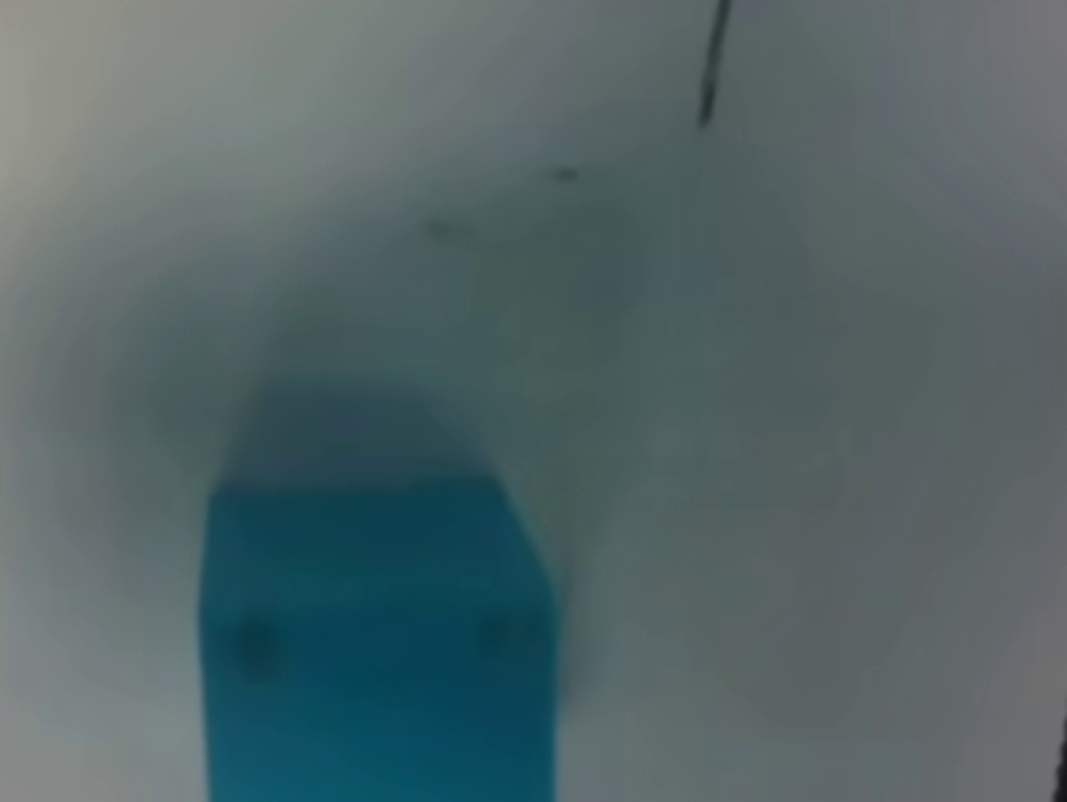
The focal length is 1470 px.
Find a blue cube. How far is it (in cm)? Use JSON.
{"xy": [377, 622], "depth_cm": 15.7}
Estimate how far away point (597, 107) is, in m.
0.184
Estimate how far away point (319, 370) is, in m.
0.187
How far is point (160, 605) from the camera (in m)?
0.191
